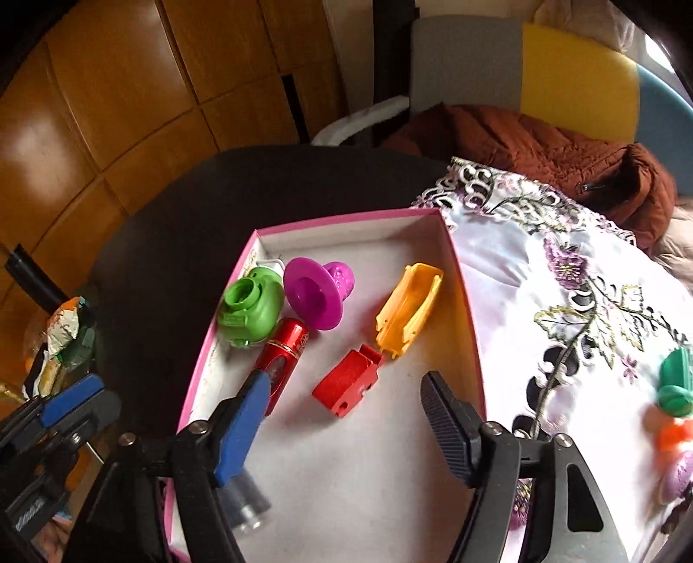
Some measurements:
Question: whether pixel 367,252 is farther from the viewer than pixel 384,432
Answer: Yes.

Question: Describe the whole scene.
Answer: A shallow white tray with a pink rim holds several small colourful plastic objects, with a gripper's two jaws reaching over it. It sits on a dark table partly covered by a white cloth with floral embroidery. Behind are wooden panels and a seat with a reddish-brown jacket on it.

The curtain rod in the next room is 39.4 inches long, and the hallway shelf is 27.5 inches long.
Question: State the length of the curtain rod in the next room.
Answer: The curtain rod in the next room is 39.4 inches long.

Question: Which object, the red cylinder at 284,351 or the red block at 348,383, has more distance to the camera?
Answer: The red cylinder.

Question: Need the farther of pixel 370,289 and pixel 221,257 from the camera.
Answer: Pixel 221,257.

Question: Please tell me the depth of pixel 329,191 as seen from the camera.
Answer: Approx. 13.1 inches.

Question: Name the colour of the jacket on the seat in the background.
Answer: Reddish-brown

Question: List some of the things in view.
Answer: Tray, small toys, tablecloth, jacket, chair, gripper jaws

